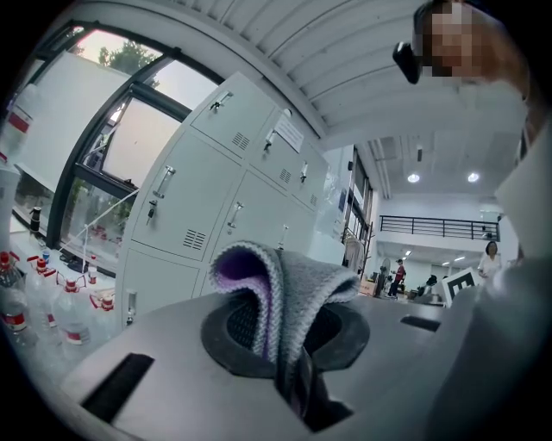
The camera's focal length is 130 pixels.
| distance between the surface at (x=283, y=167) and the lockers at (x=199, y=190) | 43.4 centimeters |
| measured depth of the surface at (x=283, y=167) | 66.9 centimeters |
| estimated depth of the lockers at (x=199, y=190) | 41.5 centimeters |
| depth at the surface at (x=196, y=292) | 41.4 centimeters |
